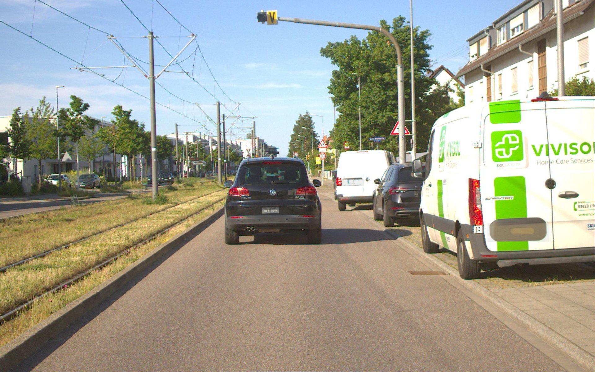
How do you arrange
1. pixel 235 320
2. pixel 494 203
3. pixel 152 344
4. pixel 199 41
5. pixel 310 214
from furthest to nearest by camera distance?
pixel 199 41, pixel 310 214, pixel 494 203, pixel 235 320, pixel 152 344

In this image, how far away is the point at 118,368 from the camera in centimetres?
814

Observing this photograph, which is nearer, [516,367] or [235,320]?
[516,367]

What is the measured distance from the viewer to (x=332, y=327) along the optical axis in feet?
33.4

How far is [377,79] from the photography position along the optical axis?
79907 millimetres

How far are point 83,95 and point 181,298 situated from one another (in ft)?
205

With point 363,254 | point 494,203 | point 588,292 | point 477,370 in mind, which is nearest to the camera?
point 477,370

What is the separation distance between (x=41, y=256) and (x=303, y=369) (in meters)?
12.0

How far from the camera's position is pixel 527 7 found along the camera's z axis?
2067 inches

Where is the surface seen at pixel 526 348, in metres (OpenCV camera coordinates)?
(1.95, 1.39, 8.96)

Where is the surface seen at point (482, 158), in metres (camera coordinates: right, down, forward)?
(2.27, -0.28, 12.88)

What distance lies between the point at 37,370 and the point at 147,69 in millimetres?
37339

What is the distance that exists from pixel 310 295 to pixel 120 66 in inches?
1329

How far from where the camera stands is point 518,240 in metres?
12.9

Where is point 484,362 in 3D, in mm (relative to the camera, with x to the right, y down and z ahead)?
(1478, 1401, 8308)

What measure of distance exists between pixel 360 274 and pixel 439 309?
3.47 metres

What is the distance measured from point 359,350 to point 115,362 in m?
2.02

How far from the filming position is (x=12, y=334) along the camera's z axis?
975 cm

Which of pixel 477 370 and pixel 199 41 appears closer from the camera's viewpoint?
pixel 477 370

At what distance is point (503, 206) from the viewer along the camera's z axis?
1281 cm

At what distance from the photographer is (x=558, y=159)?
42.0 ft

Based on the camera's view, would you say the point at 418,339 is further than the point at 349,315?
No

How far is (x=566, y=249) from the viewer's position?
504 inches
